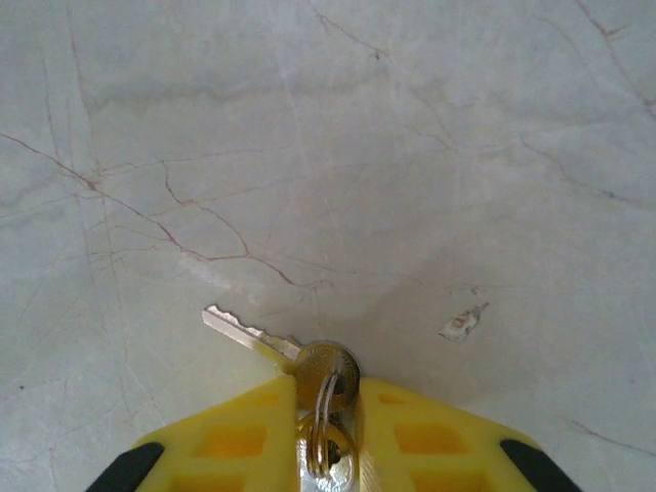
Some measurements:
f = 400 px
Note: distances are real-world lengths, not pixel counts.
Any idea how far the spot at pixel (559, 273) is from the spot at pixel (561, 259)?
0.3 cm.
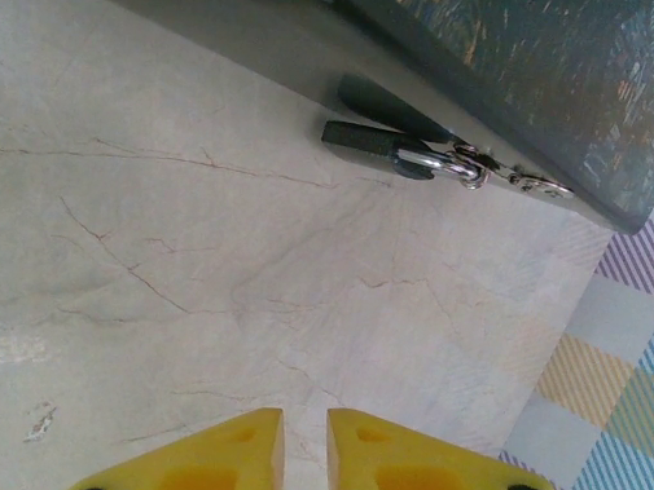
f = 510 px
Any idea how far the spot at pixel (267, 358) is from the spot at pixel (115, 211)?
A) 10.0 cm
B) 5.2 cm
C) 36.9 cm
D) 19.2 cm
A
